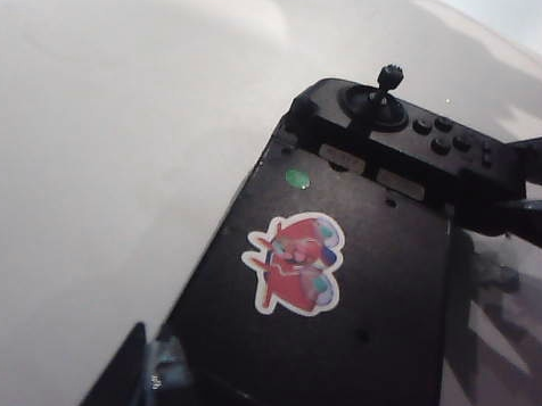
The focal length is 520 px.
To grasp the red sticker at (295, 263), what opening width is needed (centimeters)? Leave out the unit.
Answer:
3.6
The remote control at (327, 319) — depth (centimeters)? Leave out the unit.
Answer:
16.5
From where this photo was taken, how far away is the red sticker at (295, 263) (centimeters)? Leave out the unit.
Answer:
17.8
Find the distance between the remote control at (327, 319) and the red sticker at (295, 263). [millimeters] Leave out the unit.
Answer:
21
